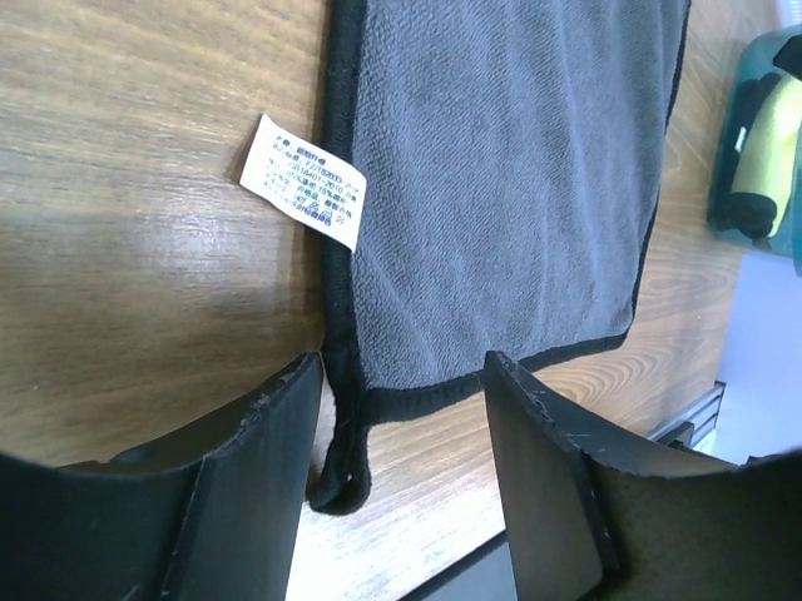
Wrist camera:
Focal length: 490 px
[request] How should the gripper move sideways to line up with the white care label: to the left or to the right? Format: JSON
[reply] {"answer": "left"}
[request] To place the cloth at (499,124) at the white care label, which direction across the image would it travel, left or right? Format: JSON
[reply] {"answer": "left"}
[request] Would 2 inches of travel straight ahead put the fingertips further forward than the white care label? Format: JSON
[reply] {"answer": true}
